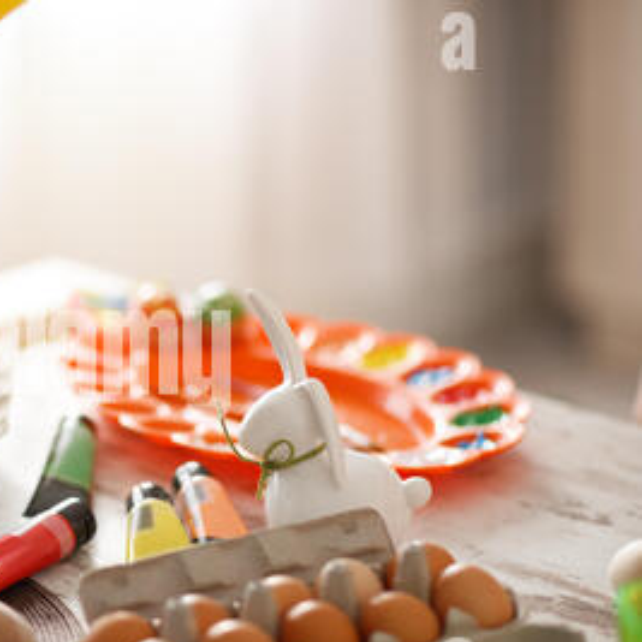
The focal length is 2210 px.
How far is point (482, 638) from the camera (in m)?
1.16
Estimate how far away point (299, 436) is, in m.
1.29
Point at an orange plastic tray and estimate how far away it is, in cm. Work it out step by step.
Pixel: (354, 373)
Edges: (70, 369), (527, 407)
Size in the image = √((527 − 70)² + (407 − 369)²) = 459 px
True size ≈ 33.8 cm
Depth = focal length × true size ÷ size in the image = 2210 × 33.8 ÷ 459 = 162.7 cm
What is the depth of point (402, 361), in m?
1.70
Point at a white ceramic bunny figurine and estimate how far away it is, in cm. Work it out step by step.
Pixel: (318, 448)
Edges: (248, 292), (395, 542)
Size in the image = √((395 − 248)² + (542 − 292)²) = 290 px
True size ≈ 17.0 cm
Depth = focal length × true size ÷ size in the image = 2210 × 17.0 ÷ 290 = 129.6 cm
